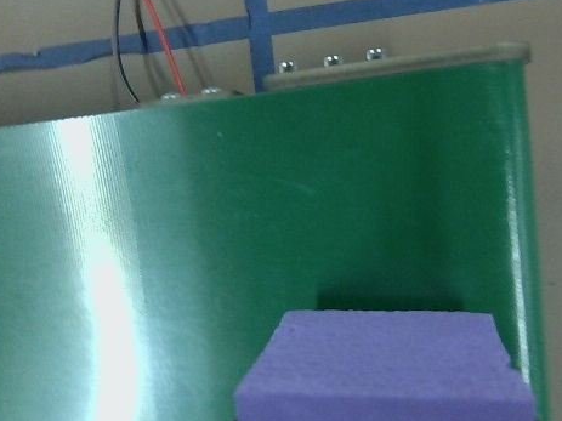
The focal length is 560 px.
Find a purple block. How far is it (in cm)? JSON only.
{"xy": [359, 400], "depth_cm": 11.5}
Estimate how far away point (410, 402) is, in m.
0.11
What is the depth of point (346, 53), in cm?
24.0
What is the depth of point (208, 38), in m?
0.25
